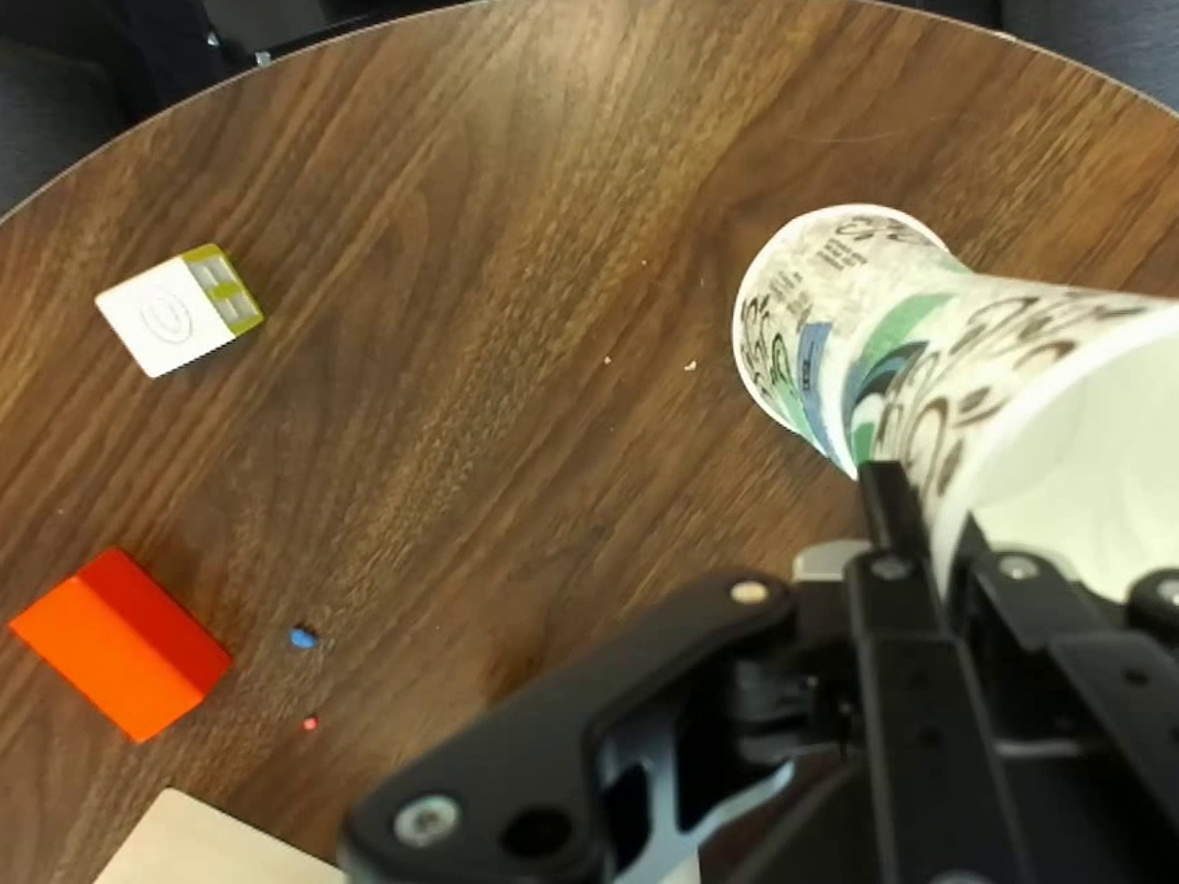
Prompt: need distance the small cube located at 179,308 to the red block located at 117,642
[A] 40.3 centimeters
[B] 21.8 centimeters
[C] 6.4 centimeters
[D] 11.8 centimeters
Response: D

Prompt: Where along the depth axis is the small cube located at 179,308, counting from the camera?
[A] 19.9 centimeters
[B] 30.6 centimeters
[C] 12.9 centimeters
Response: B

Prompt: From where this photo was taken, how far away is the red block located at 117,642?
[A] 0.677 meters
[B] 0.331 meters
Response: B

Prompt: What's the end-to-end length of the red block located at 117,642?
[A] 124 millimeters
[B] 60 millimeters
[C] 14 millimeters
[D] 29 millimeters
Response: B

